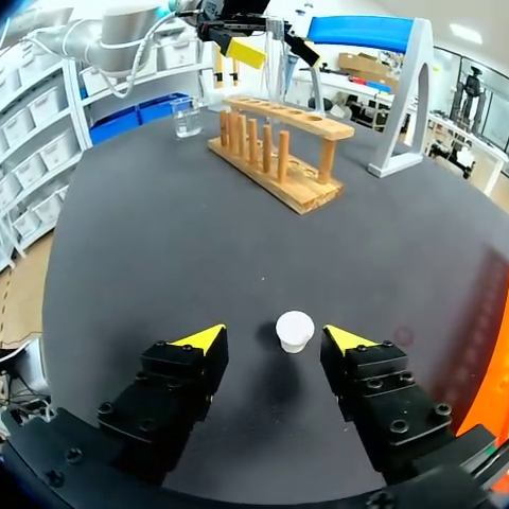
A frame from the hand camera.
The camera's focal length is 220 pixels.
Input: For a two-finger grasp, how wide is the stopper at (294, 330), in cm? Round it.
Output: 2
